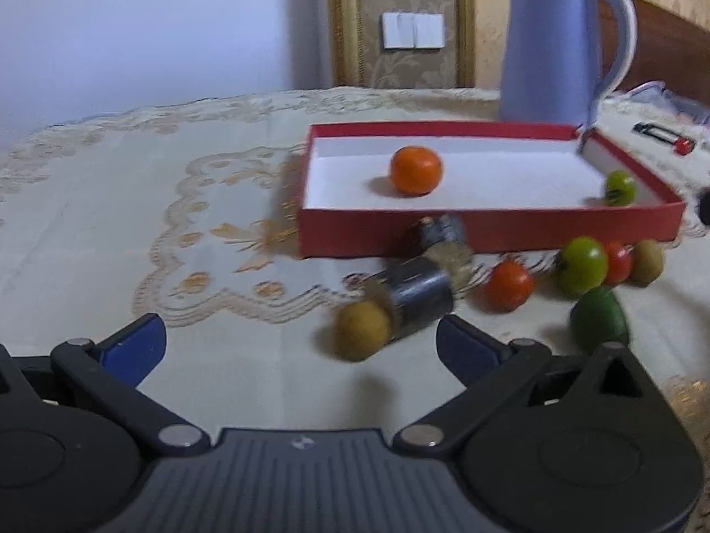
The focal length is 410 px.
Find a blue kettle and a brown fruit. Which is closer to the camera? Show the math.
Blue kettle: pixel (554, 46), depth ~ 42.7 cm
Brown fruit: pixel (363, 329), depth ~ 17.8 cm
Compare the depths: 17.8 < 42.7
Closer: brown fruit
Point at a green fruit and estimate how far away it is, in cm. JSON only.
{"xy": [598, 318], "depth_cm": 15.9}
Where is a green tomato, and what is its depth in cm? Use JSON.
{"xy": [620, 186], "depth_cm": 26.8}
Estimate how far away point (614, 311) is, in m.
0.157
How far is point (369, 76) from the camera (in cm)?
96.3
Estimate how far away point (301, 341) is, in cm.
19.8
